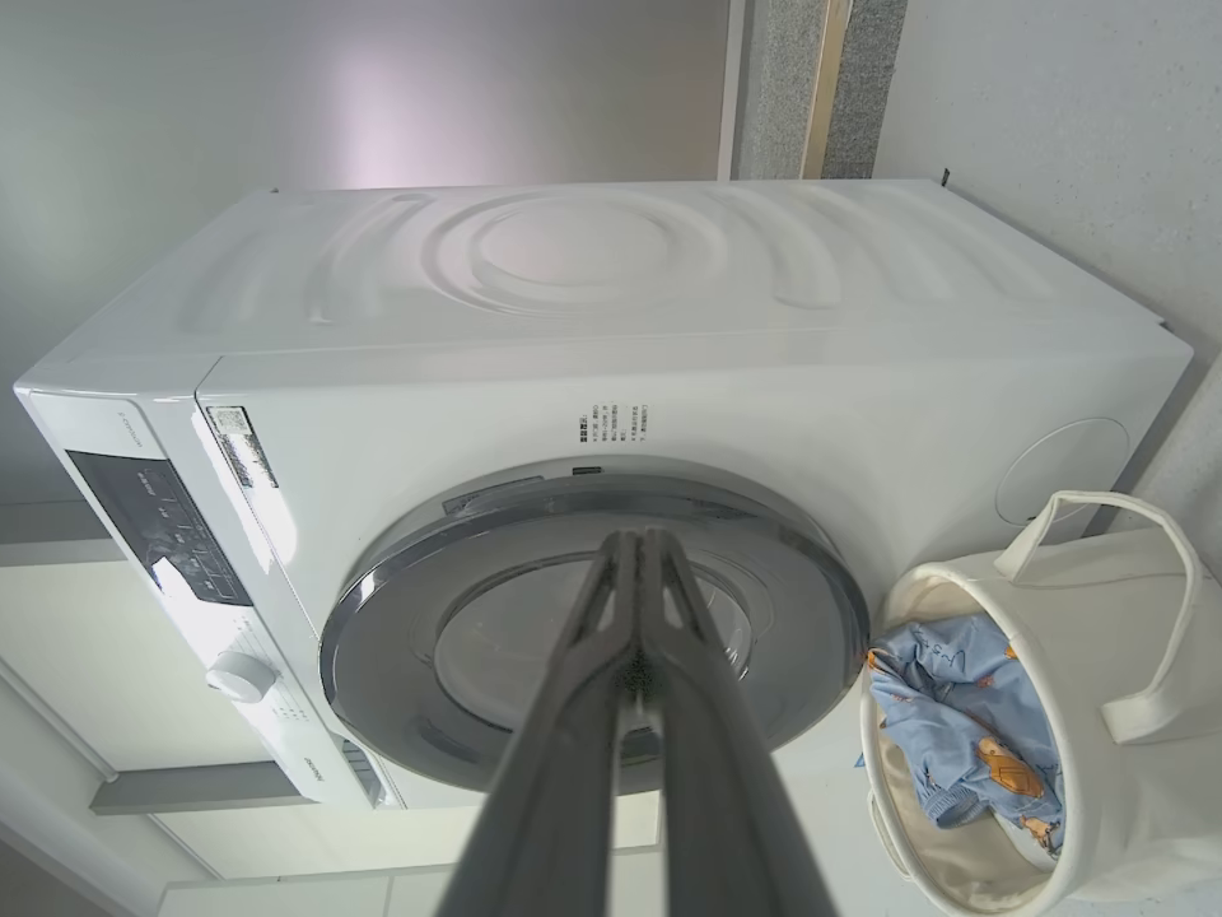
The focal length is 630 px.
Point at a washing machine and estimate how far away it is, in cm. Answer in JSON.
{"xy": [421, 383], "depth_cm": 41.5}
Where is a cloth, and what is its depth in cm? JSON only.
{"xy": [965, 721], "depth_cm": 48.9}
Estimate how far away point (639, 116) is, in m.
1.22
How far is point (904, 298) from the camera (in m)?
0.52
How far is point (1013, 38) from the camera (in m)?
0.67
